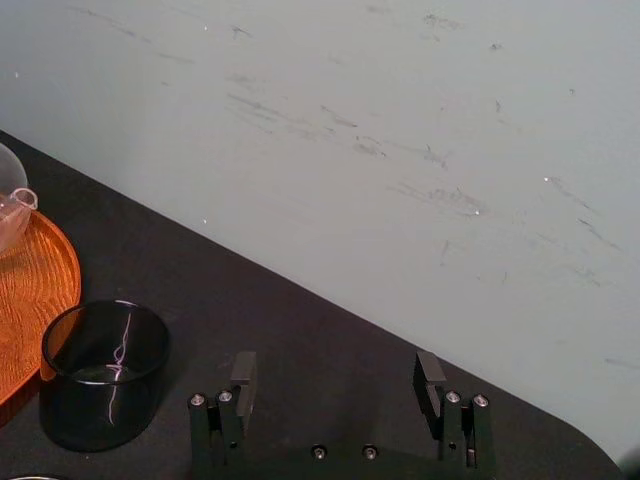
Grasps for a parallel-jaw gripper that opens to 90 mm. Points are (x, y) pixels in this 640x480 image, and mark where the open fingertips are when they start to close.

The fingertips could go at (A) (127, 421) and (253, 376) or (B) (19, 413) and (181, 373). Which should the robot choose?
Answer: B

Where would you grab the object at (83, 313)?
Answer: [[16, 375], [181, 373]]

